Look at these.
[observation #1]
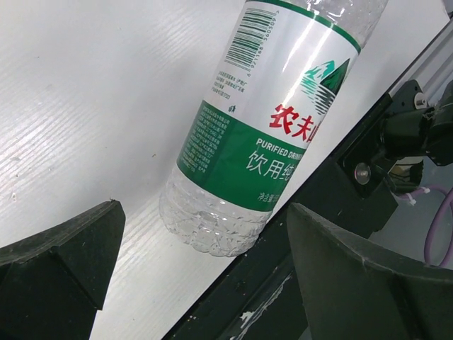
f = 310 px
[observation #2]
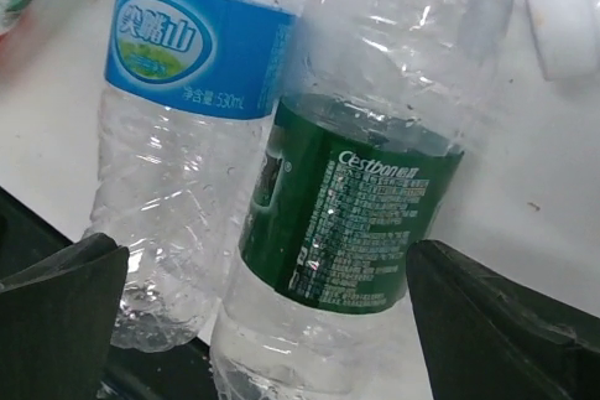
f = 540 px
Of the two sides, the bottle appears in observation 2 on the right.
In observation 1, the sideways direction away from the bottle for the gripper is left.
